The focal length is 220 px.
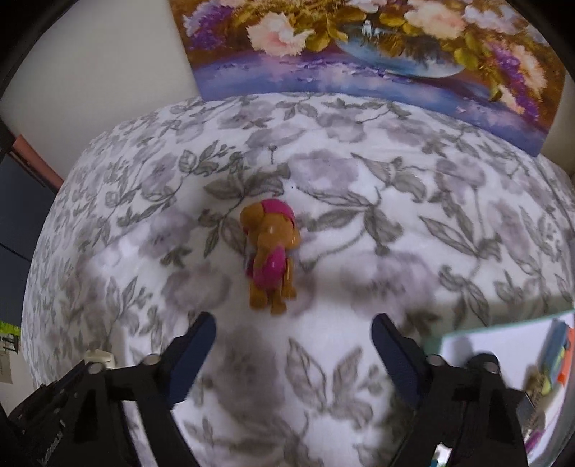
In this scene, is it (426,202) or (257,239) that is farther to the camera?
(426,202)

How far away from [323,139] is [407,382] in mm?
224

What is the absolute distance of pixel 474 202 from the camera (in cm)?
16.1

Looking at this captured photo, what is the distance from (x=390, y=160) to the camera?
18.9 cm

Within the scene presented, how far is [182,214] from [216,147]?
0.10 m

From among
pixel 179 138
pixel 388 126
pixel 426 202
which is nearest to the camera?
pixel 426 202

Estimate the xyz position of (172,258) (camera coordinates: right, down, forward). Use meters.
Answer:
(-0.112, 0.005, 0.188)

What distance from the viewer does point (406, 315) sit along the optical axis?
141 mm

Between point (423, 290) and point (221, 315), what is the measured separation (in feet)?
0.52

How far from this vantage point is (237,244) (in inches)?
7.17

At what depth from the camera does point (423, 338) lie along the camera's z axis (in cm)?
13.3

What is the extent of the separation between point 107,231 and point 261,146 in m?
0.23

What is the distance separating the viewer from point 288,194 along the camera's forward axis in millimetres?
191

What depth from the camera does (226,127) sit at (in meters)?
0.25

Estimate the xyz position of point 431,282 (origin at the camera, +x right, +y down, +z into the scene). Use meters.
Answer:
(0.108, 0.023, 0.145)

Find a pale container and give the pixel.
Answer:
[503, 338]

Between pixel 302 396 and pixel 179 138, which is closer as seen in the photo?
pixel 302 396

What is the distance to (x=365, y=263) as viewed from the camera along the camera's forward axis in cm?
16.0
